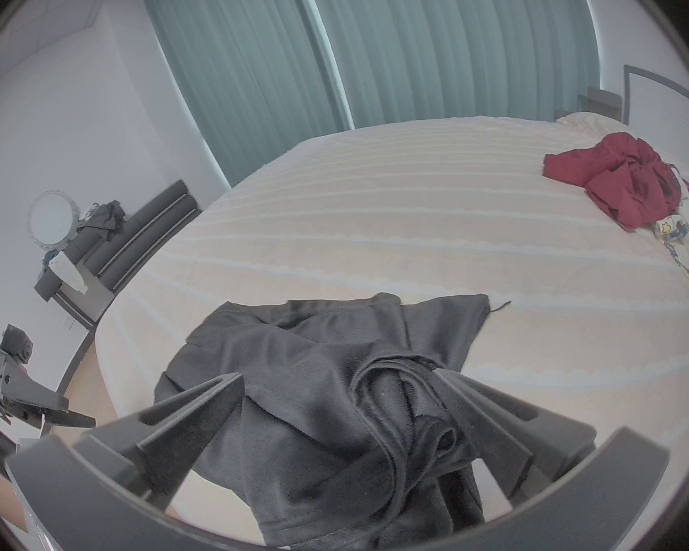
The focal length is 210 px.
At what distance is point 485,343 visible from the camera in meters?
0.15

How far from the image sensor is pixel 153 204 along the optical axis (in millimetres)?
1354

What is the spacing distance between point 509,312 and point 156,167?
2.74m

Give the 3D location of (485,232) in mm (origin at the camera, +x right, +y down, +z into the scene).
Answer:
(184, -55, 237)

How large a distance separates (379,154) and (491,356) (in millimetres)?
597

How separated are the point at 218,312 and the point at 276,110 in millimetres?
1791

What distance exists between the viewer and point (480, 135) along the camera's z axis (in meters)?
0.53

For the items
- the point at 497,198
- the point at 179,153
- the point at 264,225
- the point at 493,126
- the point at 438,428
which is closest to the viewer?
the point at 438,428

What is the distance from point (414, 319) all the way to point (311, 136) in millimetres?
1731

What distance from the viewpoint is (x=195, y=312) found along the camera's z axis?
0.27 metres

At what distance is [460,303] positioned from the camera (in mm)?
163

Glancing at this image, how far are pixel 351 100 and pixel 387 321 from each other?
1.57 metres

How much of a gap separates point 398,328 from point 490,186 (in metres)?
0.33

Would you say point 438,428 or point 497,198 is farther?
point 497,198

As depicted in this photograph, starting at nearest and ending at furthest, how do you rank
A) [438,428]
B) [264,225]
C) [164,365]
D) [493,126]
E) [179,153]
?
[438,428] < [164,365] < [264,225] < [493,126] < [179,153]

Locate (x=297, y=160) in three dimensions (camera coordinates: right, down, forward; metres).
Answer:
(-0.191, -0.483, 0.783)

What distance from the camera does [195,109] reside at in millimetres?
1371

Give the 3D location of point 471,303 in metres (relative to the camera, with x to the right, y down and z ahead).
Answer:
(0.107, 0.023, 0.158)

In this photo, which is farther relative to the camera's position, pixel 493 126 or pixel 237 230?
pixel 493 126

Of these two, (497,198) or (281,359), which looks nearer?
(281,359)

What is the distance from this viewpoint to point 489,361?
0.14 metres

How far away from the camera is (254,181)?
0.74m

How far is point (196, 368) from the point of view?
6.52 inches
